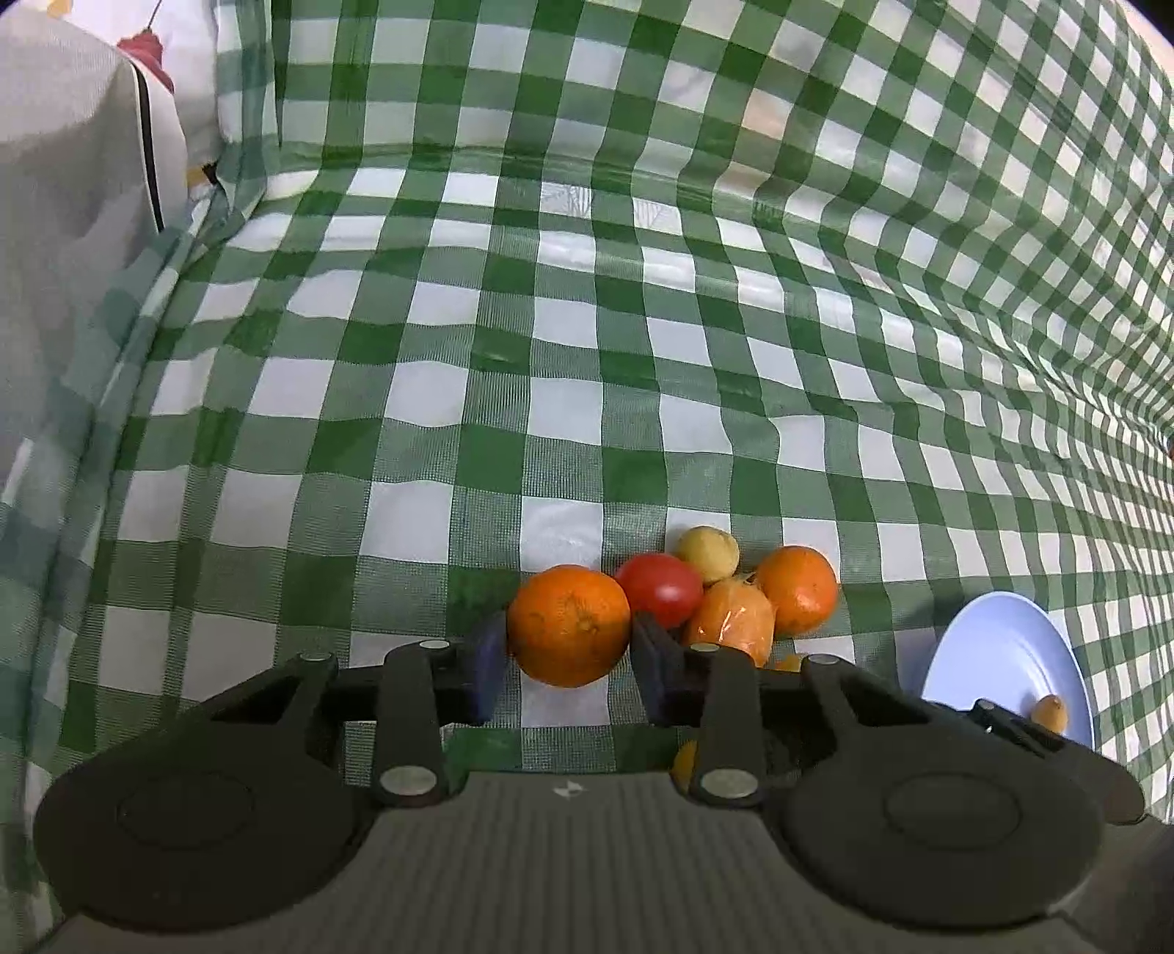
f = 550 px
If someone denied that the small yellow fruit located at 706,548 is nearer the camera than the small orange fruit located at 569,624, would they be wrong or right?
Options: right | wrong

right

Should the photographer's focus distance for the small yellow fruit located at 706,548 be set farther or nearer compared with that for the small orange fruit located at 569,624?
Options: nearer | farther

farther

